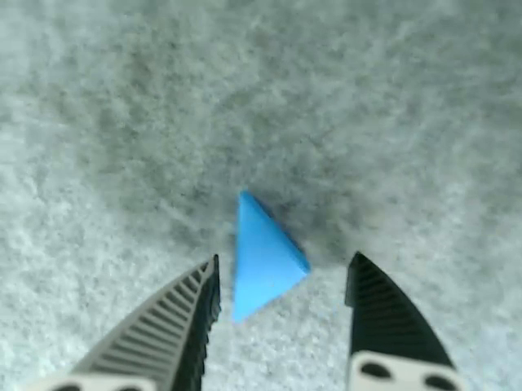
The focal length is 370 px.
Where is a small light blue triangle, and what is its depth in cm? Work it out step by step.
Location: (261, 257)
Opposite edges: (235, 256), (307, 261)
Size in the image = √((307 - 235)² + (261 - 256)²) = 72 px
True size ≈ 2.5 cm
Depth = focal length · true size / size in the image = 370 · 2.5 / 72 = 12.8 cm
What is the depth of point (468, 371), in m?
0.146
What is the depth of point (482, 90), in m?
0.104
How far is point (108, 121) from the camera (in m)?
0.114
